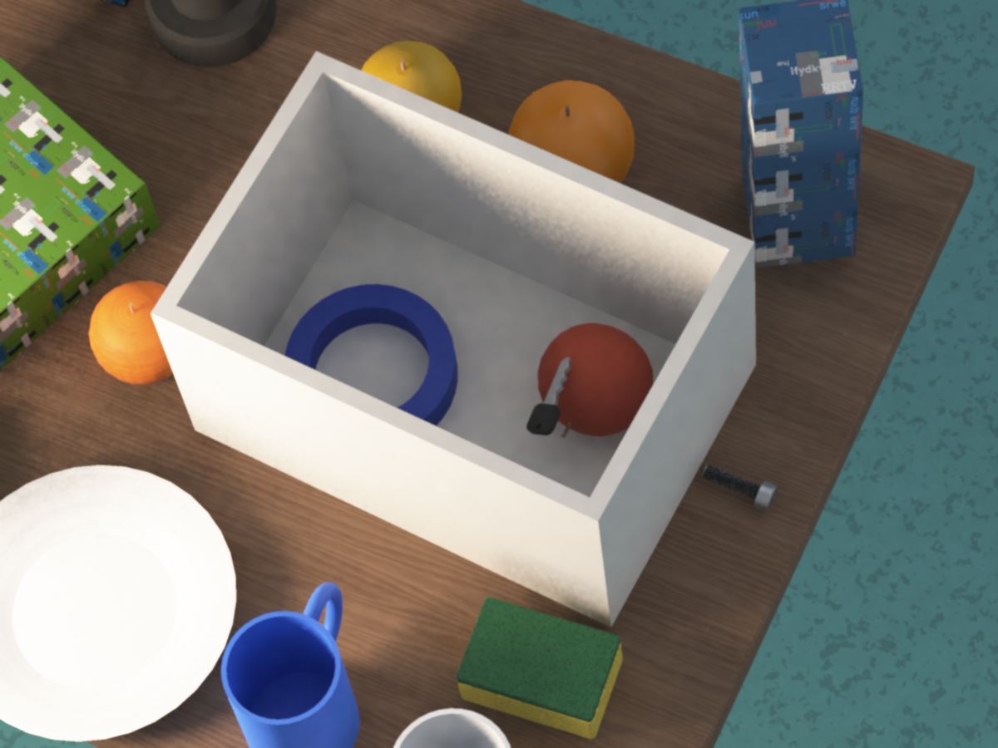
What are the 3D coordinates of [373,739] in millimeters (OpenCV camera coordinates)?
(-76, 223, 2057)

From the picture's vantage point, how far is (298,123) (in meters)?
2.063

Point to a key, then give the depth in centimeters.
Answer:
(549, 409), 206.0 centimeters

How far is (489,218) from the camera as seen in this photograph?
6.987 feet

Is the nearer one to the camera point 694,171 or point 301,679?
point 301,679

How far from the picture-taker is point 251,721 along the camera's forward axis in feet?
6.462

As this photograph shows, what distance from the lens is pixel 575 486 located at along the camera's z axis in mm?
2116

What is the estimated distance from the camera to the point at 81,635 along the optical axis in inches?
82.54

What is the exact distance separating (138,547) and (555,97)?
390 mm

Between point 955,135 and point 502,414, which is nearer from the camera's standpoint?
point 502,414

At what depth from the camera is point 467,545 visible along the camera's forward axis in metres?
2.080

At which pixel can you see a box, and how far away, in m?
[800,130], 2.016 m

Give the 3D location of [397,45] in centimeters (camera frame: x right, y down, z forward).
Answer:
(-6.6, -21.5, 219.8)

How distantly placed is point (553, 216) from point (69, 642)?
40.1 cm

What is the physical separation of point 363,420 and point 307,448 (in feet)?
0.343

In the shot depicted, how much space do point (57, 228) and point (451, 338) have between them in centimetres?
26.2

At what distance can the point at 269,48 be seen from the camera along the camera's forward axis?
2.272m

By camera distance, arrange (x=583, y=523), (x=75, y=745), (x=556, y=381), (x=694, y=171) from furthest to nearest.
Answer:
(x=75, y=745)
(x=694, y=171)
(x=556, y=381)
(x=583, y=523)

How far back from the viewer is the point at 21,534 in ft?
6.956
